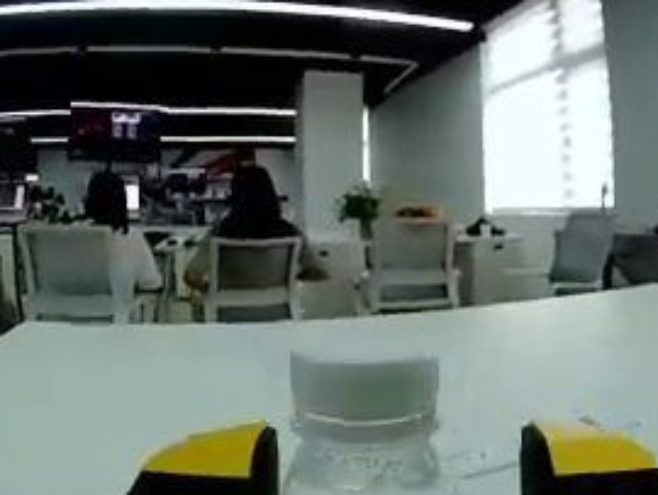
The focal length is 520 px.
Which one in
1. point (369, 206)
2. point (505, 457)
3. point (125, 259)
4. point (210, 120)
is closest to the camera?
point (505, 457)

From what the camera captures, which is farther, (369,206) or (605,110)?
(369,206)

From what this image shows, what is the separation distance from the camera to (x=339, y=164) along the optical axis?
560.1cm

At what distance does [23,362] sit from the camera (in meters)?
0.625

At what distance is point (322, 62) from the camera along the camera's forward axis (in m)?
5.565

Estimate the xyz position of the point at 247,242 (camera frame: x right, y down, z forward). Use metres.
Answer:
(-0.375, -0.018, 2.351)

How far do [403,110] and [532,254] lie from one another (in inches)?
113.45

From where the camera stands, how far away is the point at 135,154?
3206 millimetres

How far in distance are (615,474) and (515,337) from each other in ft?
2.401

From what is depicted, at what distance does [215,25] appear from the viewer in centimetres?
468.9

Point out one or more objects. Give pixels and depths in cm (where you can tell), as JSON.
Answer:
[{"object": "white cap", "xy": [366, 388]}, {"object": "white table", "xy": [8, 425], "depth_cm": 42.1}]

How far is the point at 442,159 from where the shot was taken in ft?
18.235

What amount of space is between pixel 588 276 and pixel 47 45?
5.352 m

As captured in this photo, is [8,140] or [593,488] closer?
[593,488]

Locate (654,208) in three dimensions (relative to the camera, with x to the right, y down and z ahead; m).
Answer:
(1.913, -0.194, 2.614)

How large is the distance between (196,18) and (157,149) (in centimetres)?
197.0

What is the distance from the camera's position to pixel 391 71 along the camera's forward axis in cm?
579.8

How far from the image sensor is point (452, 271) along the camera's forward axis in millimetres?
2968
